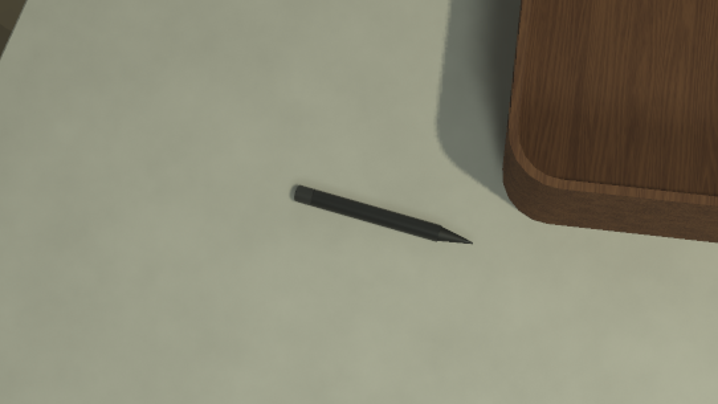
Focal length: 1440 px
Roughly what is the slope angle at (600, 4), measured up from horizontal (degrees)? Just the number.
0
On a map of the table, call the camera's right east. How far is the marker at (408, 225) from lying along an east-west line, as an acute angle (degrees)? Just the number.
17
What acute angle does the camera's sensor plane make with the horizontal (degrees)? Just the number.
11
